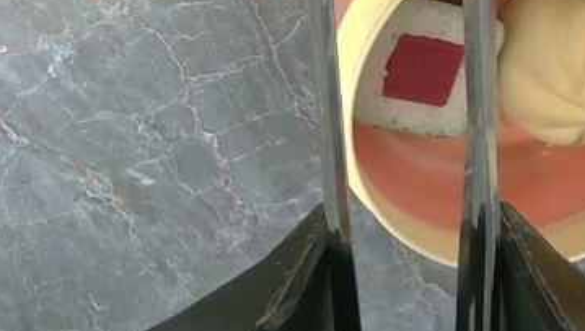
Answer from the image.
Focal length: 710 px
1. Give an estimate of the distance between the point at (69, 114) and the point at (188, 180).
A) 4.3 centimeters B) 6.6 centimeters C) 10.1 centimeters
A
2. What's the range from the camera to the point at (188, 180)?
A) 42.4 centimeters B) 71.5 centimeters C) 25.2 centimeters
C
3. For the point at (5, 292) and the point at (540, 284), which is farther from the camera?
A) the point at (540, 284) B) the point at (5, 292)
B
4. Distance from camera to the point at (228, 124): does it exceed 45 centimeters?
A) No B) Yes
A
